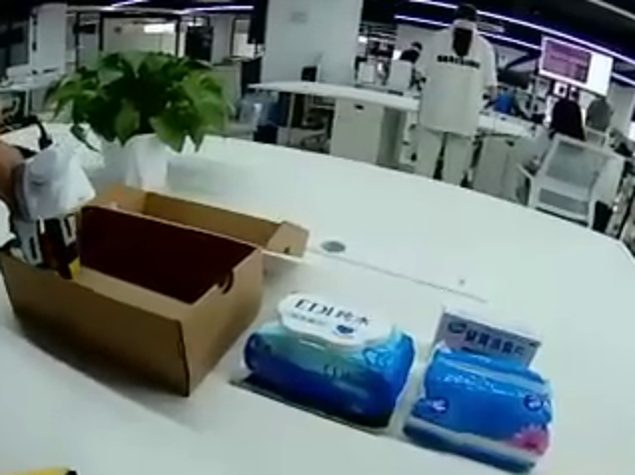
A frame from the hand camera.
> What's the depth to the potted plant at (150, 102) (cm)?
71.1
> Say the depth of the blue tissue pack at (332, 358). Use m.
0.362
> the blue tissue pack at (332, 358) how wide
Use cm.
10.1
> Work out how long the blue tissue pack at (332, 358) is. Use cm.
14.2
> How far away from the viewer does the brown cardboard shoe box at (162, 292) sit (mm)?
517
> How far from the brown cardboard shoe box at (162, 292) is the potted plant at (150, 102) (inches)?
16.6
